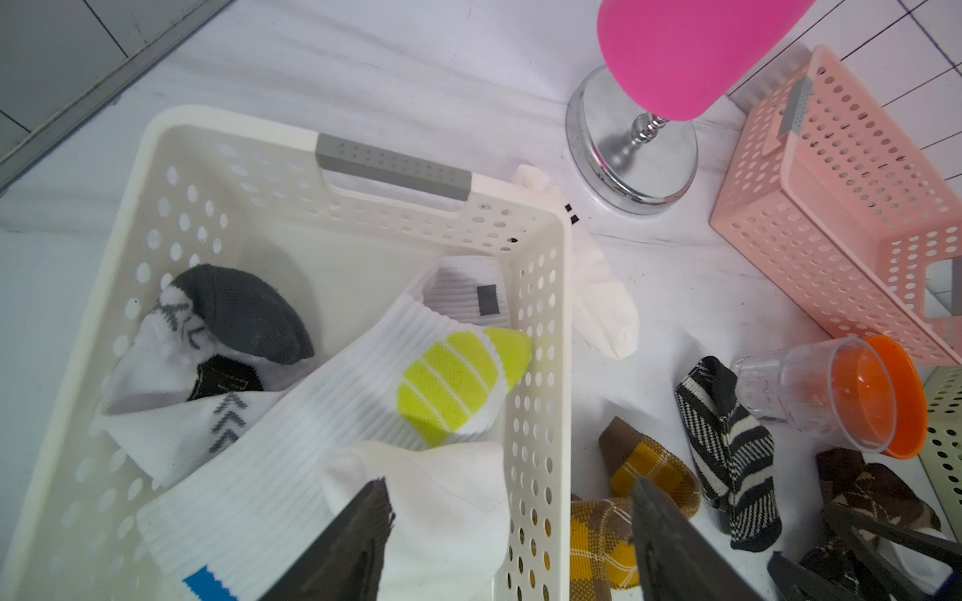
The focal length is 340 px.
A curtain is raised over the photo from its bottom edge. Which of the black plaid sock at (733,447) or the white sock at (603,307) gets covered first? Answer: The black plaid sock.
If the camera image were accidentally flipped horizontally twice, which side of the gripper would the black plaid sock at (733,447) be on, right or left? Answer: Right.
Someone who gets it right says the black plaid sock at (733,447) is on which side of the gripper in the camera view, right or left? Answer: Right.
